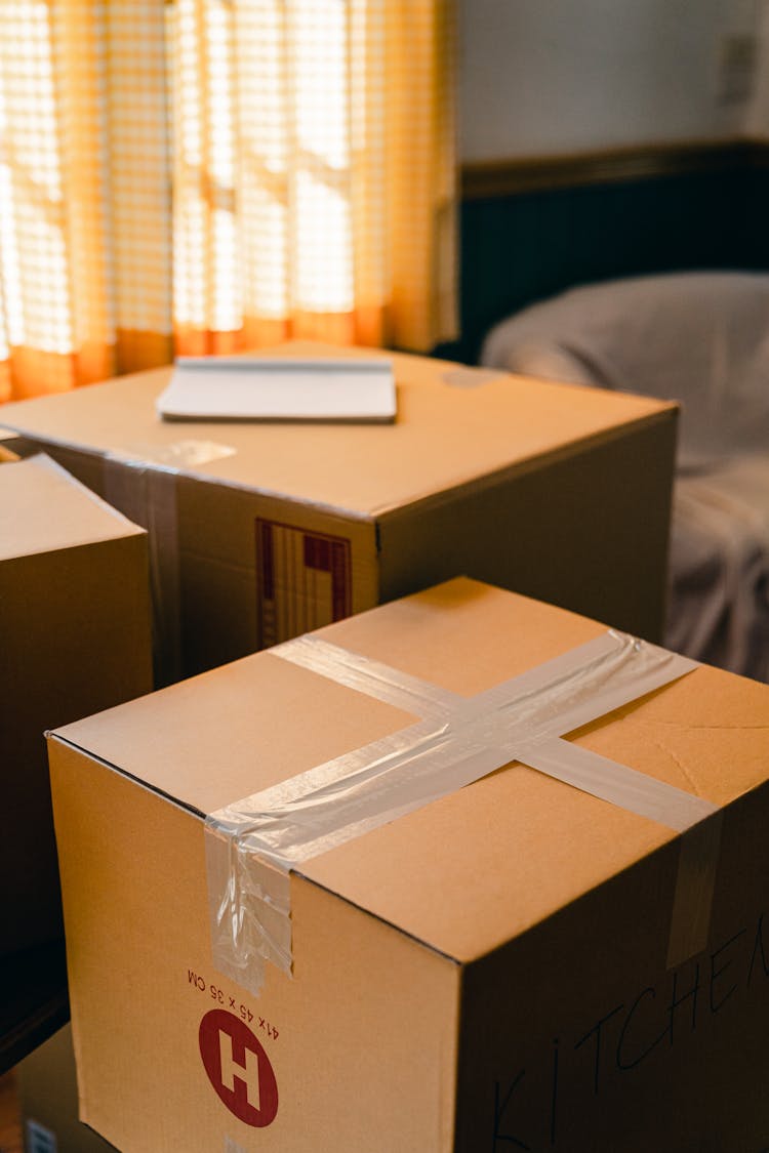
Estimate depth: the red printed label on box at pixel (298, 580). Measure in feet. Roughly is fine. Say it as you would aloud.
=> six feet
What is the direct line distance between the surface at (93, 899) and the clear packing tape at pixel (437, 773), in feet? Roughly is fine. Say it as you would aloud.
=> one foot
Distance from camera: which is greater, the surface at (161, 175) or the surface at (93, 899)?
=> the surface at (161, 175)
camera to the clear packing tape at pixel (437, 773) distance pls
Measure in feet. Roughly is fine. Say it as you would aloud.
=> five feet
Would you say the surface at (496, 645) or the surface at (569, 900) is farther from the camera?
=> the surface at (496, 645)
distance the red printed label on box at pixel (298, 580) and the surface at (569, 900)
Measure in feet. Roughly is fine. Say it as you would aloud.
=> two feet
